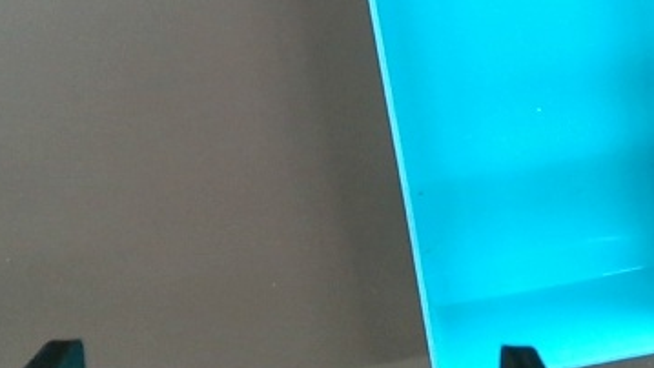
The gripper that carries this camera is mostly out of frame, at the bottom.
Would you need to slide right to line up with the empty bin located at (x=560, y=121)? Yes
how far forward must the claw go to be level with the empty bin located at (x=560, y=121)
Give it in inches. 15.4 inches
